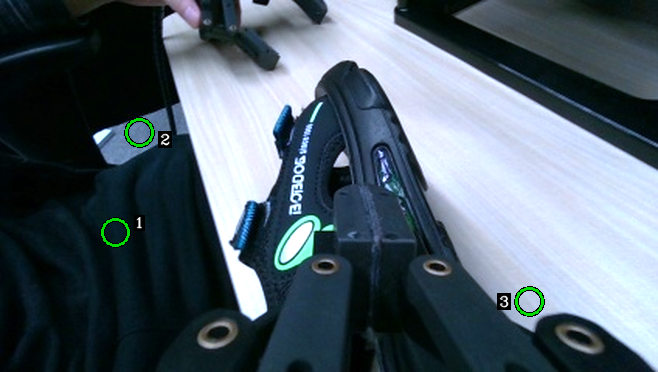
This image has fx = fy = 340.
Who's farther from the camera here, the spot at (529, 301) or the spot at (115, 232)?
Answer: The spot at (115, 232).
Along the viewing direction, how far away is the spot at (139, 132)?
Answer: 137.8 cm.
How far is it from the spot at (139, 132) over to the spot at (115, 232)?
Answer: 127.7 cm.
